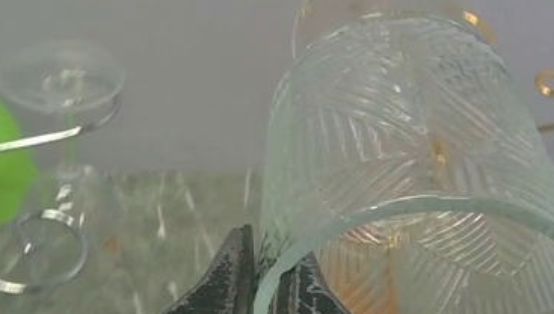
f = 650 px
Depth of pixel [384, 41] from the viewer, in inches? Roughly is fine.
6
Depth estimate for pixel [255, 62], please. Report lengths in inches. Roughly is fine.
29
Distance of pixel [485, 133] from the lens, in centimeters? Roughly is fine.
12
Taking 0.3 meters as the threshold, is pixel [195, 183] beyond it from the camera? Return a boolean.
true
